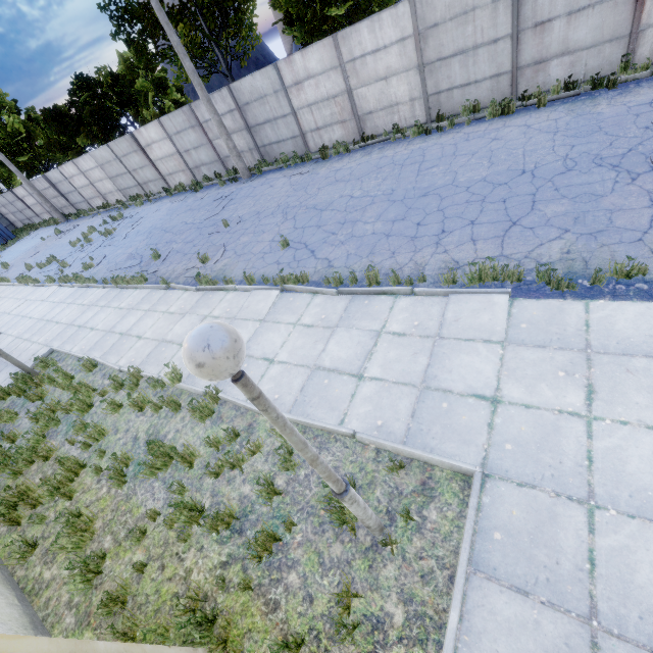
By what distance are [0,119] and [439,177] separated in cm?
3926

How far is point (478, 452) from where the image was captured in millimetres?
4027

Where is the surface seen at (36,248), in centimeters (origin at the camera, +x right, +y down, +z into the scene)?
(-2299, -618, 2586)

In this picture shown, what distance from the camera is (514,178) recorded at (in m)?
7.95

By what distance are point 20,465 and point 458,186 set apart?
12077mm

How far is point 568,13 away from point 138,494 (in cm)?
1605

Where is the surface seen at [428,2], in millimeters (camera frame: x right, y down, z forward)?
(3221, -10278, 10359)

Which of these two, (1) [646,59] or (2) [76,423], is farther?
(1) [646,59]

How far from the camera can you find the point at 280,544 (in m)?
4.13

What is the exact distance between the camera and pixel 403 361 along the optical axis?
5.38 metres

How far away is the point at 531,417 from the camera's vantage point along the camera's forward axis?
4082 millimetres

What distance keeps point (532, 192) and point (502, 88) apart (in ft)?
21.5

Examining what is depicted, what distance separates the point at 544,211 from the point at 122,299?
1292 centimetres

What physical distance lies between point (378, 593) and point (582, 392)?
3369 millimetres

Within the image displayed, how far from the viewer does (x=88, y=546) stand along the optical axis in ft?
16.9

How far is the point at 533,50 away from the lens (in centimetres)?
1021

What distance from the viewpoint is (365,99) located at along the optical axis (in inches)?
518

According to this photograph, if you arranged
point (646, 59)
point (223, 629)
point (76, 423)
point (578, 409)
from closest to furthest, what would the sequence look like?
point (223, 629) → point (578, 409) → point (76, 423) → point (646, 59)

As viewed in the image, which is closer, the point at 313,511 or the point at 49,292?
the point at 313,511

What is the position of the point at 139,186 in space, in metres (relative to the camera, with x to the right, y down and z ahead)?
(-13.43, -10.06, 23.42)

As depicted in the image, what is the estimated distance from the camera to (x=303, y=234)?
10.1 metres

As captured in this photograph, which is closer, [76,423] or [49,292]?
[76,423]

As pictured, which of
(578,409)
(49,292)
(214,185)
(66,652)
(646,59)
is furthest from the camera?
(214,185)
